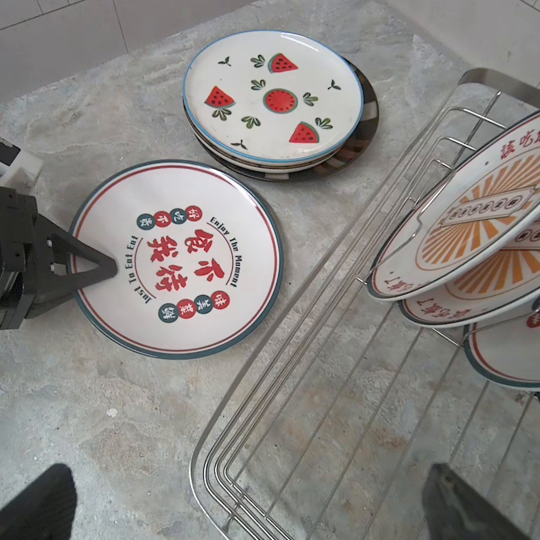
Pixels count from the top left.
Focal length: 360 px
how far till the fingertips are even with the dish rack at (356, 406)
1. 16.8 cm
2. 8.4 cm
Answer: 1. 16.8 cm
From the wrist camera, does the dish rack at (356, 406) show up left or right of the gripper?
1. left
2. right
Answer: 2. right
